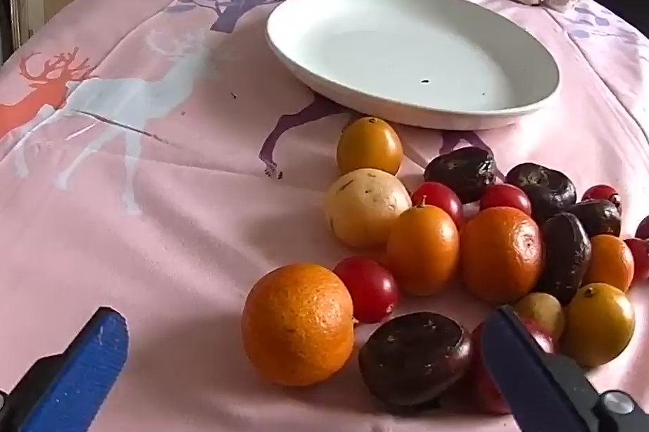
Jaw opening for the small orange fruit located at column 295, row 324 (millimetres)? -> roughly 39 millimetres
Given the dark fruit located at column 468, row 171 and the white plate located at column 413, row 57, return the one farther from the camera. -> the white plate
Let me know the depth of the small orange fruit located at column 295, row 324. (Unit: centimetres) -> roughly 14.0 centimetres
